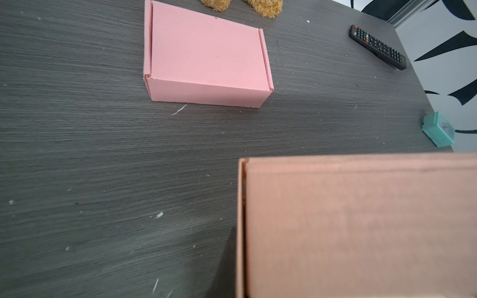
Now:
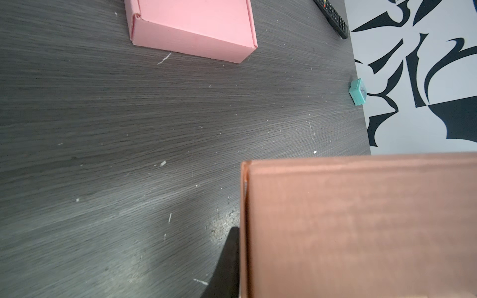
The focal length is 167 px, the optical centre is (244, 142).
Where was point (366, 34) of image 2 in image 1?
[437, 61]
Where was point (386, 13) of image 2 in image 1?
[463, 32]
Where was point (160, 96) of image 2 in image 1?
[169, 144]
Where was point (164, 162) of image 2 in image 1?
[161, 214]
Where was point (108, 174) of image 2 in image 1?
[102, 223]
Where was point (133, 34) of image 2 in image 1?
[150, 91]
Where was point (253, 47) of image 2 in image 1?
[269, 90]
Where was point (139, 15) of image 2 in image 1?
[149, 75]
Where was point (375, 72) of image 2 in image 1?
[463, 103]
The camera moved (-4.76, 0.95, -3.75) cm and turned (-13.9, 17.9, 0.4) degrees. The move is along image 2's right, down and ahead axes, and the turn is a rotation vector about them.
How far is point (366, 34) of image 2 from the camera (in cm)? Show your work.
Match in image 1: (437, 61)
Lens distortion: small, but non-square pixels can throw off triangulation
Estimated depth ≈ 62.7 cm
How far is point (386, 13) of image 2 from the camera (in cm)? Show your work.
Match in image 1: (463, 32)
Lens distortion: small, but non-square pixels can throw off triangulation
Estimated depth ≈ 57.8 cm
